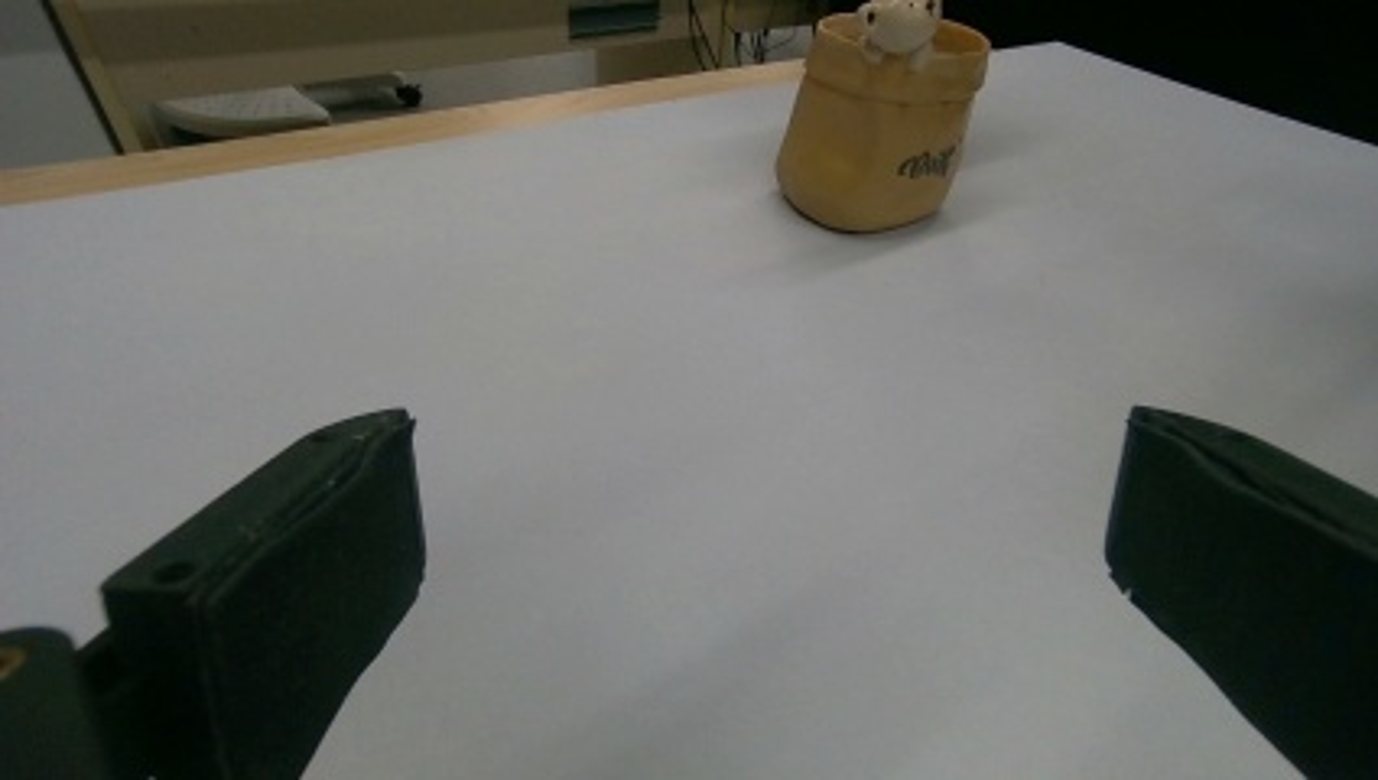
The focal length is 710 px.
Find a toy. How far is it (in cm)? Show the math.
Pixel: (901, 40)
Opposite edges: (862, 35), (934, 35)
Size in pixels = 934 - 862 = 72 px
True size ≈ 2.7 cm
Distance from the camera = focal length × true size / size in pixels = 710 × 2.7 / 72 = 26.6 cm
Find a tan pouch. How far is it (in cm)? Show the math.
Pixel: (869, 160)
Opposite edges: (799, 98), (961, 145)
Size in pixels = √((961 - 799)² + (145 - 98)²) = 169 px
True size ≈ 7.4 cm
Distance from the camera = focal length × true size / size in pixels = 710 × 7.4 / 169 = 31.1 cm
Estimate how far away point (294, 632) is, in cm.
6.3
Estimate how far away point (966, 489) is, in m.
0.21
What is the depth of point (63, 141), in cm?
108.0
